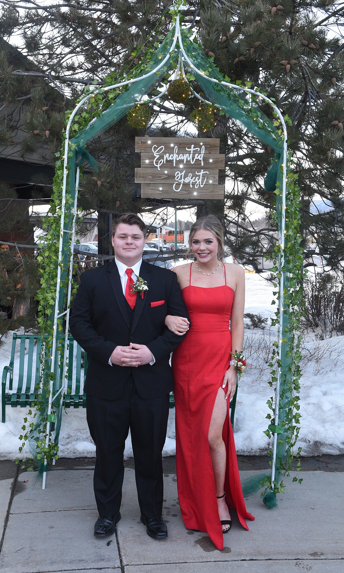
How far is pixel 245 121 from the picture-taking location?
343cm

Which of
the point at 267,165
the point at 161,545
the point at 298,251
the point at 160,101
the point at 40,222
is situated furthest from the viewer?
the point at 40,222

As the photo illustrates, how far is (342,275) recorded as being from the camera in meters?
6.68

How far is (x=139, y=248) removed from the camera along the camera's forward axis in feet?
9.56

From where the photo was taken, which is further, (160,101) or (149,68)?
(160,101)

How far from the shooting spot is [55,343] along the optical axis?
3.48m

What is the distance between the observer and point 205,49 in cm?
432

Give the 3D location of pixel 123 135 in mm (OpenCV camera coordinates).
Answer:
(-563, -1743, 5387)

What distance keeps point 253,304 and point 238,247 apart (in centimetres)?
654

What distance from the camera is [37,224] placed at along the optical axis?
241 inches

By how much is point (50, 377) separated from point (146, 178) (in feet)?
5.85

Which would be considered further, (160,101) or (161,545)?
(160,101)

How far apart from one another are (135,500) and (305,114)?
13.5 feet

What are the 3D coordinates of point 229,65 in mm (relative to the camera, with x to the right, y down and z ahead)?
(553, -2132, 4480)

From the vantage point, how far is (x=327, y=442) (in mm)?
4320

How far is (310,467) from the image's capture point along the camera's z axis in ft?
13.2

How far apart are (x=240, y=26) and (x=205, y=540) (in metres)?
4.25

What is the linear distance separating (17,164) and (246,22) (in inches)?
202

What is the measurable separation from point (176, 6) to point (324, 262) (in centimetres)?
589

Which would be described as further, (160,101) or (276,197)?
(160,101)

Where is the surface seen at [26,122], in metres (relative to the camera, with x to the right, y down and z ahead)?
(-1.47, -1.65, 4.69)

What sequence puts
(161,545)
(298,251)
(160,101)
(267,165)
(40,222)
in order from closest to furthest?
(161,545) < (298,251) < (160,101) < (267,165) < (40,222)

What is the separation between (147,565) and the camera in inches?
102
